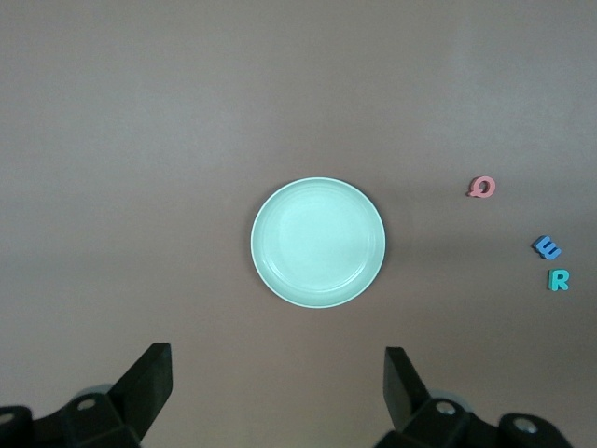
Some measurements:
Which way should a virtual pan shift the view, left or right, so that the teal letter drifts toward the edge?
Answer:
left
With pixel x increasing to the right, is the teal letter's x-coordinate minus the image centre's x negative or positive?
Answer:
positive
